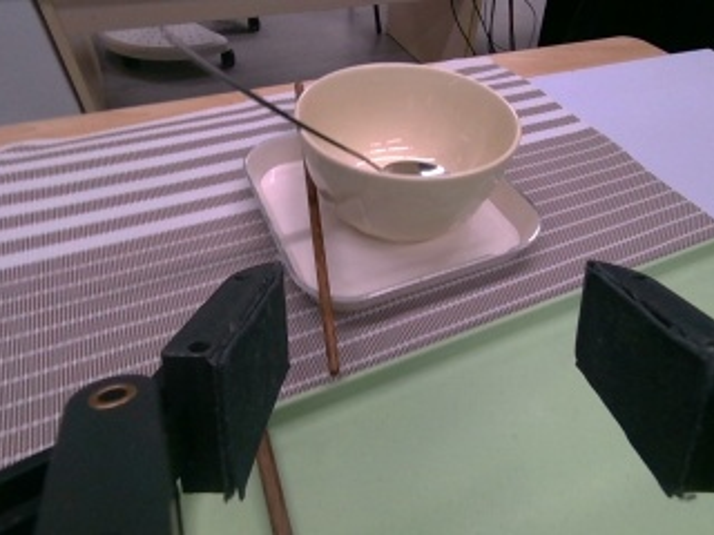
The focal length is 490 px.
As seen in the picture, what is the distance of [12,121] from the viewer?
1.231 meters

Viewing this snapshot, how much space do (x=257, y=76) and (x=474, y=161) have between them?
5.216ft

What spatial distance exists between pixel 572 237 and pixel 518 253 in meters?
0.049

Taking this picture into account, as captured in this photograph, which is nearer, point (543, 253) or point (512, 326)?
point (512, 326)

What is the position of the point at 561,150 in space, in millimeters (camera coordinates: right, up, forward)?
(158, 90, 364)

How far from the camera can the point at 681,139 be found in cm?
38.3

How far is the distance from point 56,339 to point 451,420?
18.7 centimetres

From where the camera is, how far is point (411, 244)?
0.923 feet

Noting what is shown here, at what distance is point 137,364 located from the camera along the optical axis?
0.227 meters

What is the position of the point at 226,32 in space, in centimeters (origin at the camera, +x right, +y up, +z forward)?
(-51.7, 93.8, 195.2)

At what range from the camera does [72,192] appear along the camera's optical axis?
312mm

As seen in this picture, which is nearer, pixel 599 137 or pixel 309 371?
pixel 309 371

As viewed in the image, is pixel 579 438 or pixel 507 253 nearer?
pixel 579 438

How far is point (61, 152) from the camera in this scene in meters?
0.343

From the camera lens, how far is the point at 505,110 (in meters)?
0.266

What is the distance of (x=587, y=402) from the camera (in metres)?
0.214

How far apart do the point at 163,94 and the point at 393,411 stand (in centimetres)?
166.0

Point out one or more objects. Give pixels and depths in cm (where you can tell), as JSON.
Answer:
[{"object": "metal spoon", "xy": [402, 166]}, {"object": "white square plate", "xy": [491, 235], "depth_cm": 28.9}, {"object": "brown chopstick", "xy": [320, 259], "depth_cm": 24.5}]
